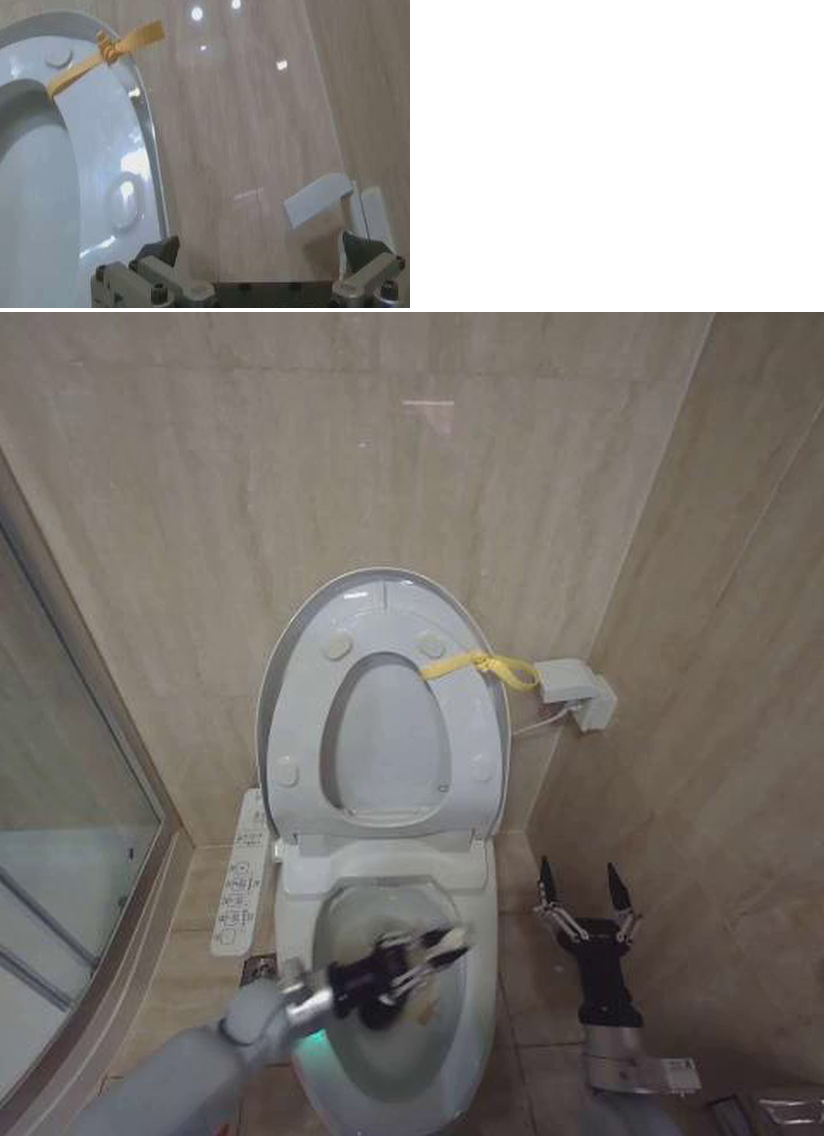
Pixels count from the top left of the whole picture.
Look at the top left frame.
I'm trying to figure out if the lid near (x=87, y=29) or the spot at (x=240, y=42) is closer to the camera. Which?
the lid near (x=87, y=29)
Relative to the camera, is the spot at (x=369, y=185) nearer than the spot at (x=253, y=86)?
yes
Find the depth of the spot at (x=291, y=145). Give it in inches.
26.1 inches
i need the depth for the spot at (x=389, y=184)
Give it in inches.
18.4 inches
